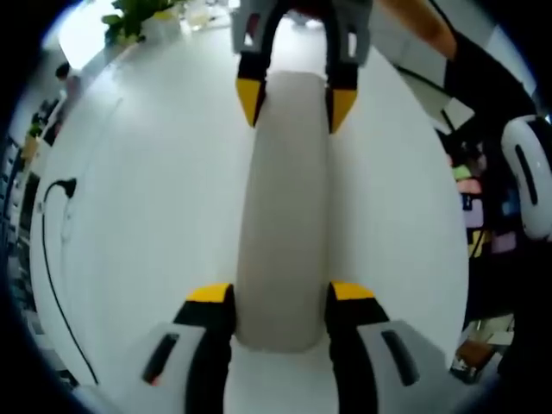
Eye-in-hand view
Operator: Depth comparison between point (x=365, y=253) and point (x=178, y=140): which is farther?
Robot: Point (x=178, y=140).
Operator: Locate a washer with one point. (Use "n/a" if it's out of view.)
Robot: n/a
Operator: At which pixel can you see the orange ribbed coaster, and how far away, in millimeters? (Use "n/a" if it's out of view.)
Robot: n/a
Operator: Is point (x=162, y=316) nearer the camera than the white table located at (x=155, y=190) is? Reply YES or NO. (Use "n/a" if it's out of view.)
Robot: YES.
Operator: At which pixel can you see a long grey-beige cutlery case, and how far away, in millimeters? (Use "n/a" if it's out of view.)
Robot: (x=285, y=207), 106 millimeters
